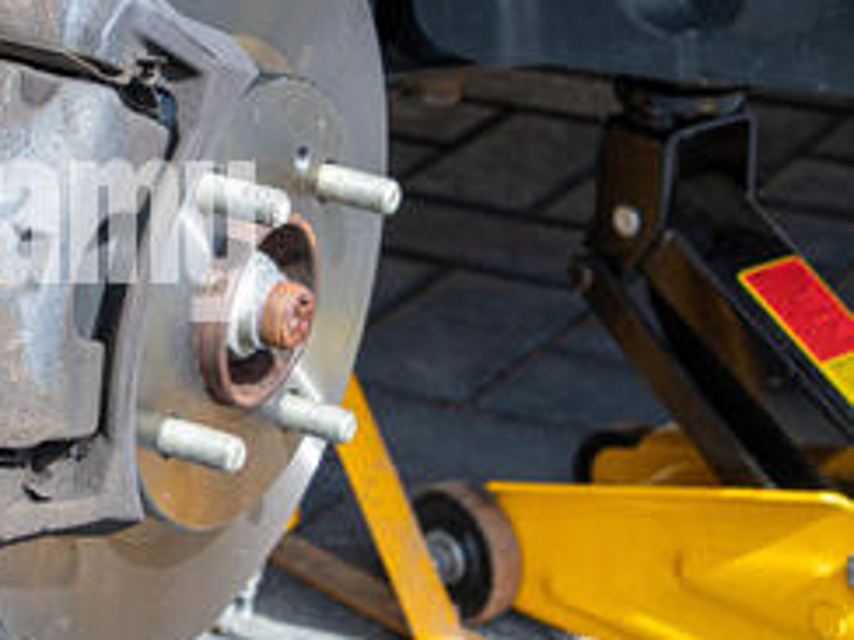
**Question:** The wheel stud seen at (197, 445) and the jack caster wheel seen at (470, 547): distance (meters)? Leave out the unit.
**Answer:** 0.45

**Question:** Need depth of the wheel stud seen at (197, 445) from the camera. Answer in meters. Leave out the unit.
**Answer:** 1.05

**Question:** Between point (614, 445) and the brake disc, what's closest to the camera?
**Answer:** brake disc

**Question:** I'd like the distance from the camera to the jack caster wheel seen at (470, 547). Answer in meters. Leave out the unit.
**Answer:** 1.47

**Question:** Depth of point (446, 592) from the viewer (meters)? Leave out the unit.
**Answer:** 1.47

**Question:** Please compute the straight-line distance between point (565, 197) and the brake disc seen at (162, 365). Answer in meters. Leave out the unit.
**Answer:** 0.96

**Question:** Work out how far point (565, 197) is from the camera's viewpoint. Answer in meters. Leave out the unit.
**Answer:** 1.97

